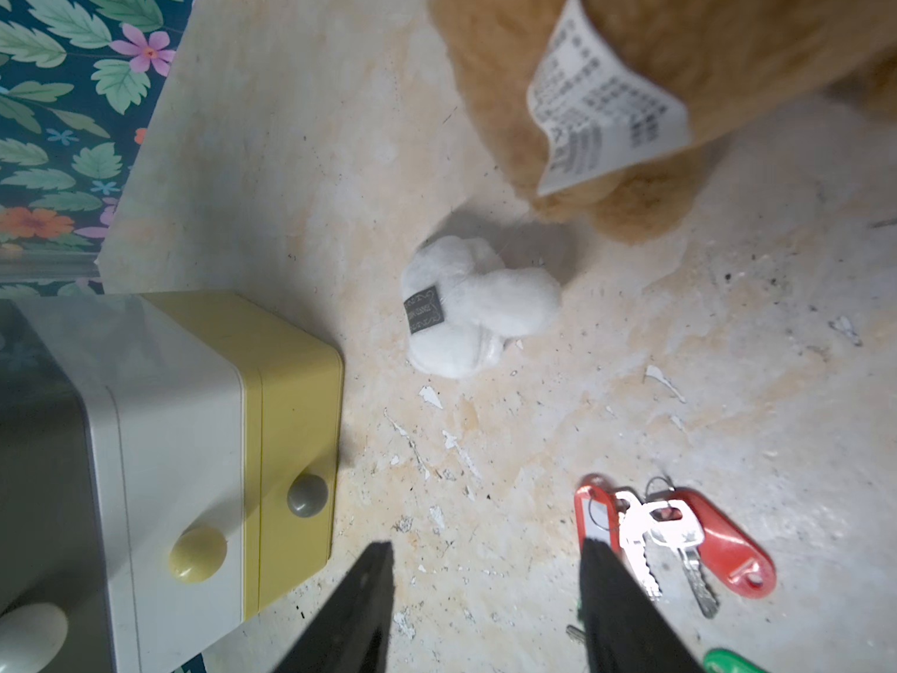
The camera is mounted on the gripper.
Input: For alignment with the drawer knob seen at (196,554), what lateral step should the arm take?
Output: Left: 167mm.
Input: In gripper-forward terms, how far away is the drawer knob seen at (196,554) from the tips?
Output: 93mm.
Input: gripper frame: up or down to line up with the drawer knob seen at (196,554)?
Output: Down.
